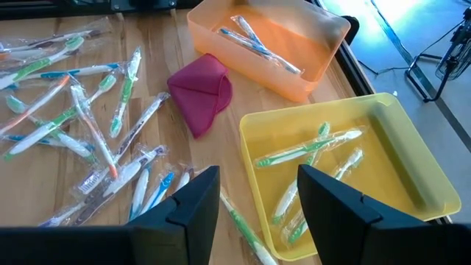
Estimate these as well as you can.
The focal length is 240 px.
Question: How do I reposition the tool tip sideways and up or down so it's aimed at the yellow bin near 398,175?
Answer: 23.8 cm to the right and 13.8 cm down should do it.

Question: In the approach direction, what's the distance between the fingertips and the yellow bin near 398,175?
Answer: Roughly 22.8 cm.

